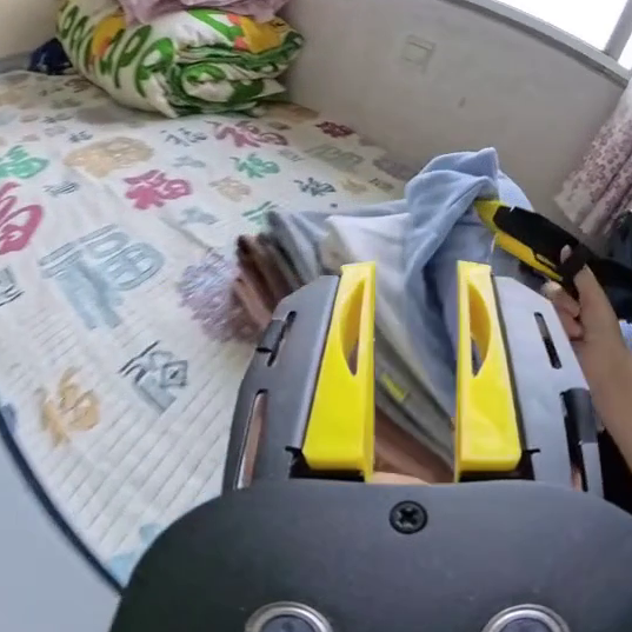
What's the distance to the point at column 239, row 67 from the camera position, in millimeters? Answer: The camera sees the point at column 239, row 67 at a depth of 1298mm.
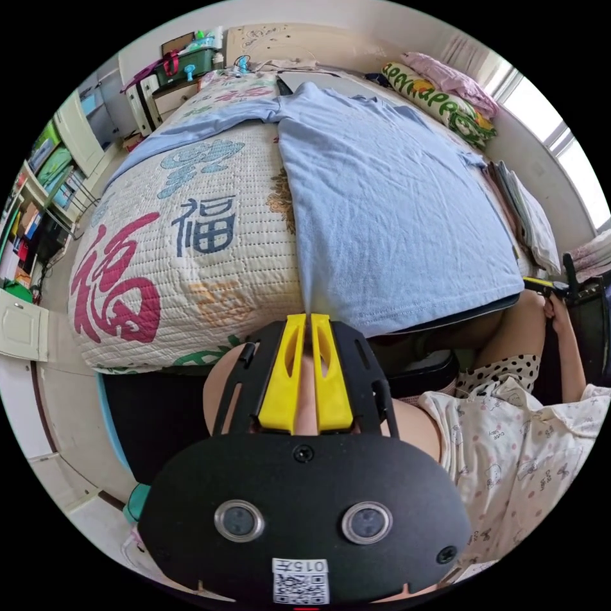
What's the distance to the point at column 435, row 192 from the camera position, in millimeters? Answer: The camera sees the point at column 435, row 192 at a depth of 370mm.
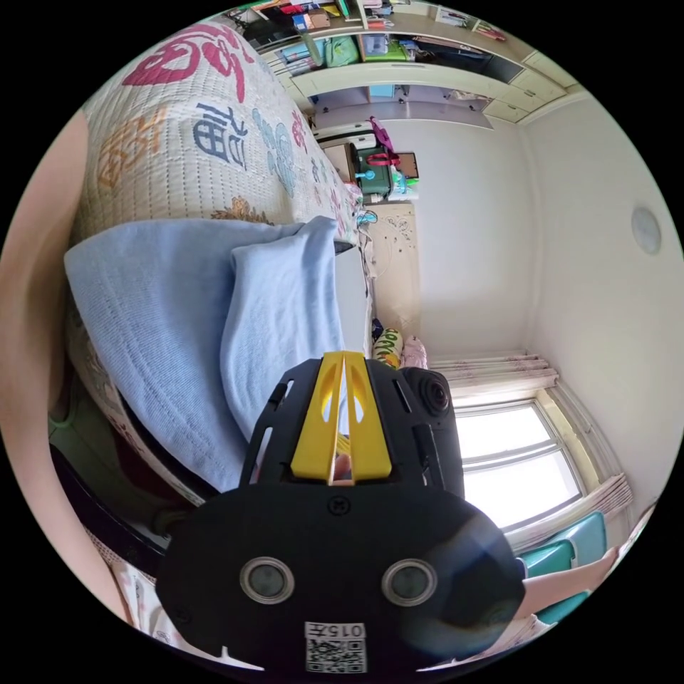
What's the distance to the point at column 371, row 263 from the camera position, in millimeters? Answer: The camera sees the point at column 371, row 263 at a depth of 2995mm.
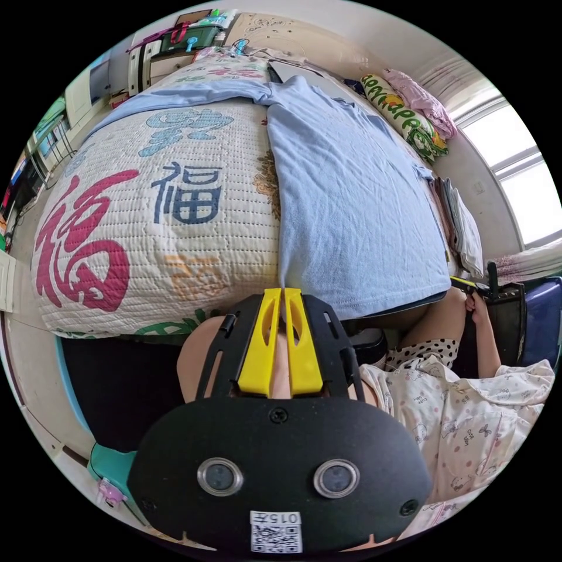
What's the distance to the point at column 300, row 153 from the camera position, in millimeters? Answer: The camera sees the point at column 300, row 153 at a depth of 316mm.
